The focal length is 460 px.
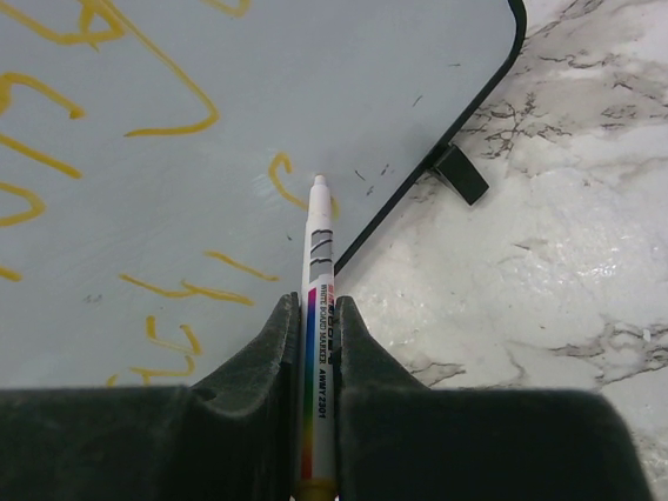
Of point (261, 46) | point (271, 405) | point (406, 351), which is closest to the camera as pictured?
point (271, 405)

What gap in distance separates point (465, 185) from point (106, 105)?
0.516 ft

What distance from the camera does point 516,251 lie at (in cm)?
21.6

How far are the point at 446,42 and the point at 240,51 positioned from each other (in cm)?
8.5

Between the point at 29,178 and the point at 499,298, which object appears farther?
the point at 499,298

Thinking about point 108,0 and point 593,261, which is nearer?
point 108,0

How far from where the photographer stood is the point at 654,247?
19.4 centimetres

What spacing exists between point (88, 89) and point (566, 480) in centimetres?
14.4

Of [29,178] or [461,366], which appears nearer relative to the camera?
[29,178]

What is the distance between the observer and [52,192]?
14.1 cm

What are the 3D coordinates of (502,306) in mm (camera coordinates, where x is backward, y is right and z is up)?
(-215, 79, -26)

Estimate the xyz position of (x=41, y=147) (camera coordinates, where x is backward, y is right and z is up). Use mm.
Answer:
(-133, -84, 30)

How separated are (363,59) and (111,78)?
0.09 metres

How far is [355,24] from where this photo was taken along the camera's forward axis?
0.521 feet

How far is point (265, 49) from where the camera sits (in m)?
0.15

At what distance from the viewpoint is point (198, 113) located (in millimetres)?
149

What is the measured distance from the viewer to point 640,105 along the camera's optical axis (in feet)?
0.67

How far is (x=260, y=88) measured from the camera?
15.5 centimetres

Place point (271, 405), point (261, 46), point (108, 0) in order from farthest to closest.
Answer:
point (261, 46), point (108, 0), point (271, 405)

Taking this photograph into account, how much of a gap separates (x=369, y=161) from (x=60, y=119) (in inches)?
4.48

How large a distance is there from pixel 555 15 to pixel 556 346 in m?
0.16

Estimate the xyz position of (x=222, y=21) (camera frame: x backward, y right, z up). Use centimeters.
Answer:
(-13.7, -3.3, 6.9)

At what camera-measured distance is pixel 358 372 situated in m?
0.09
